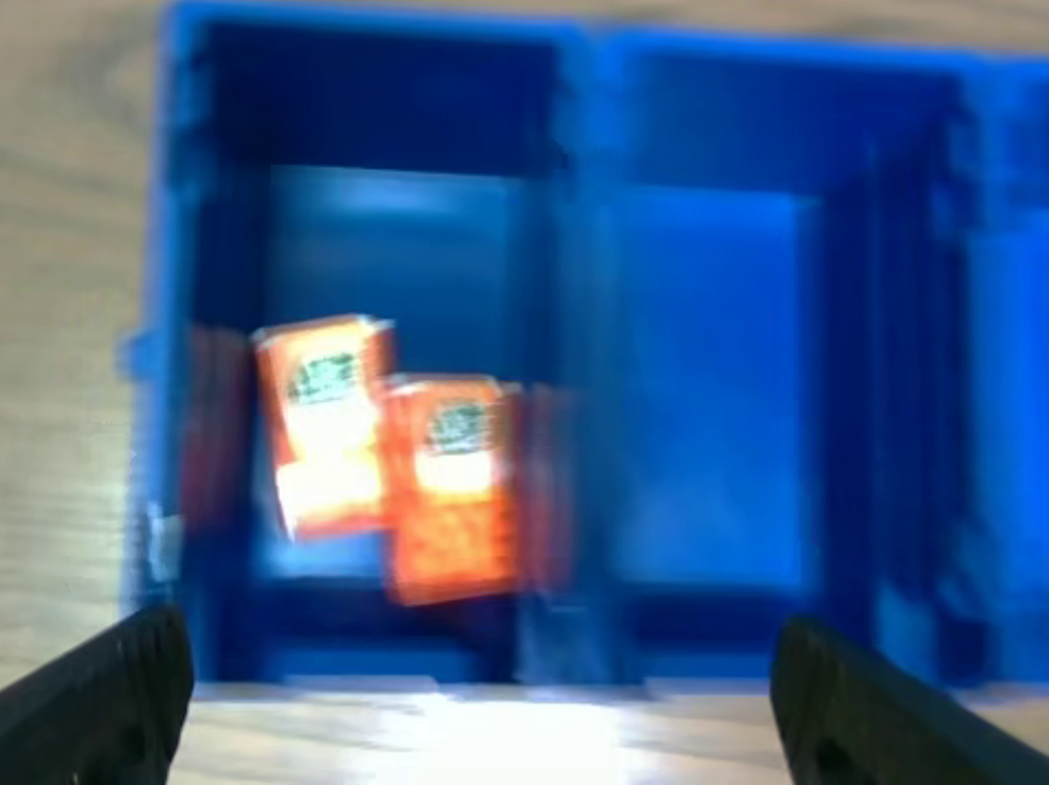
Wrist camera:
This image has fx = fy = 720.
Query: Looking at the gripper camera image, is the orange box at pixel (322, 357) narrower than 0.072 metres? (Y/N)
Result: Y
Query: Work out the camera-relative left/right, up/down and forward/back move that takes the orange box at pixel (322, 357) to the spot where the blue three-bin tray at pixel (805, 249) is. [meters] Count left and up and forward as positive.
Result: [-0.156, 0.038, 0.033]
